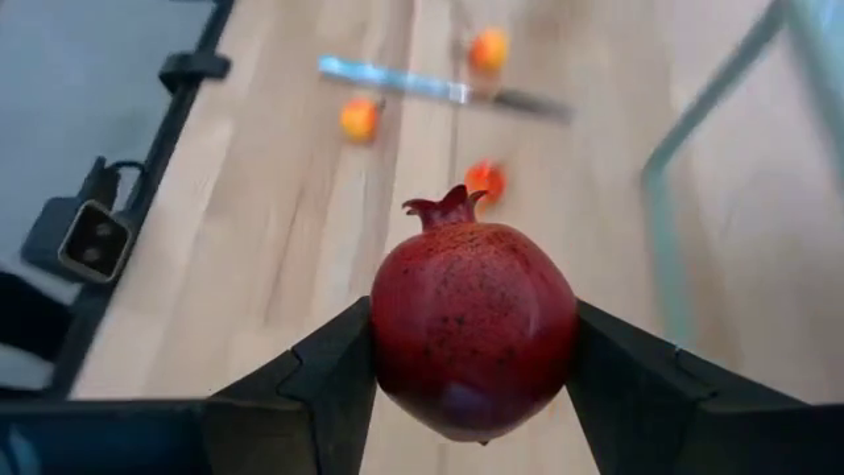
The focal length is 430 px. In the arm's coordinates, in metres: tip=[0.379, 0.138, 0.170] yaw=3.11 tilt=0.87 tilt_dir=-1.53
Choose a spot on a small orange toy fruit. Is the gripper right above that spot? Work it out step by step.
Small orange toy fruit: at (361, 110)
Where the gripper would land: (465, 313)
Error right in the picture: about -0.072 m
Error up in the picture: about 0.216 m
Picture right, in the arm's axes = (cos(yaw), sin(yaw)) = (cos(3.11), sin(3.11)) = (-1.000, 0.032)
Picture up, in the arm's axes = (-sin(yaw), cos(yaw)) = (-0.032, -1.000)
Move = error right * picture right + error up * picture up = -0.072 * (-1.000, 0.032) + 0.216 * (-0.032, -1.000) = (0.065, -0.218) m
New position = tip + move = (0.379, 0.138) + (0.065, -0.218) = (0.444, -0.080) m
Distance to move = sqrt(0.065^2 + (-0.218)^2) = 0.227 m
Lined up (within 0.02 m)? 0.227 >= 0.02, so no
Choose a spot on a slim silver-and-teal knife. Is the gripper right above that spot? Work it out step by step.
Slim silver-and-teal knife: at (361, 73)
Where the gripper would land: (465, 313)
Error right in the picture: about -0.080 m
Error up in the picture: about 0.277 m
Picture right, in the arm's axes = (cos(yaw), sin(yaw)) = (cos(3.11), sin(3.11)) = (-1.000, 0.032)
Picture up, in the arm's axes = (-sin(yaw), cos(yaw)) = (-0.032, -1.000)
Move = error right * picture right + error up * picture up = -0.080 * (-1.000, 0.032) + 0.277 * (-0.032, -1.000) = (0.071, -0.280) m
New position = tip + move = (0.379, 0.138) + (0.071, -0.280) = (0.450, -0.142) m
Distance to move = sqrt(0.071^2 + (-0.280)^2) = 0.289 m
Lined up (within 0.02 m)? 0.289 >= 0.02, so no
